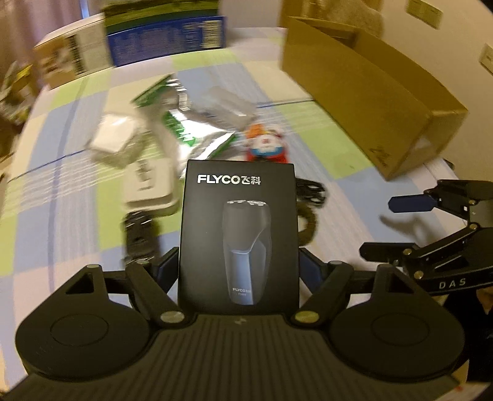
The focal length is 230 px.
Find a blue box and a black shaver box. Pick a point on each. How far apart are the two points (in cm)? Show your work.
Blue box: at (175, 36), depth ≈ 42.5 cm
Black shaver box: at (238, 244), depth ≈ 13.9 cm
Gap in the image plane ≈ 42.5 cm
Depth gap = 42.5 - 13.9 = 28.6 cm
Straight-line distance = √(gap in the image plane² + depth gap²) = √(42.5² + 28.6²) = 51.2 cm
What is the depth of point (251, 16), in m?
0.658
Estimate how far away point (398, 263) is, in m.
0.141
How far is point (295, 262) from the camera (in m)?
0.138
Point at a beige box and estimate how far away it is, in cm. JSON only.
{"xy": [393, 107], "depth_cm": 23.2}
